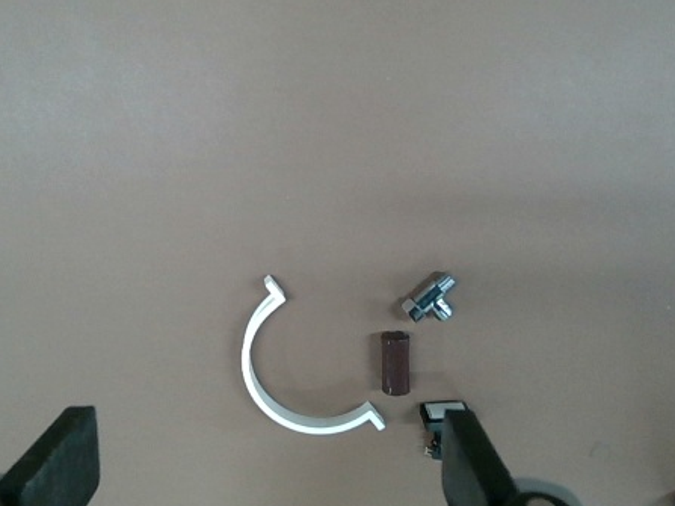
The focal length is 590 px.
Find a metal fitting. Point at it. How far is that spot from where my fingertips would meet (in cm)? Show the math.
Where the fingertips would meet: pixel (270, 442), depth ≈ 16.4 cm
Metal fitting: pixel (428, 301), depth ≈ 59.8 cm
Ahead = object depth − fingertip depth = 59.8 − 16.4 = 43.4 cm
Right of the fingertips ≈ 13.4 cm
Down from the fingertips ≈ 2.0 cm
Straight-line distance = √(ahead² + right² + down²) = √(43.4² + 13.4² + 2.0²) = 45.5 cm
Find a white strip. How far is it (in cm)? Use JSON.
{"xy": [307, 425], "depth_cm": 61.8}
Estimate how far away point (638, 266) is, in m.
0.622
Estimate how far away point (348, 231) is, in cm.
60.5
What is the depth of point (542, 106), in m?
0.596
